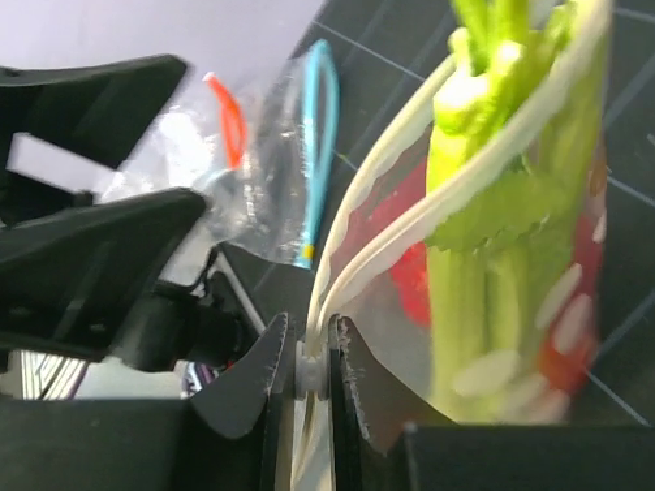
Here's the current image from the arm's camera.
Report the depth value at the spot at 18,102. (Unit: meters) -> Approximately 0.240 m
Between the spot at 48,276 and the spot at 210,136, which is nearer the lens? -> The spot at 48,276
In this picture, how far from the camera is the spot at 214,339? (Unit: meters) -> Approximately 0.523 m
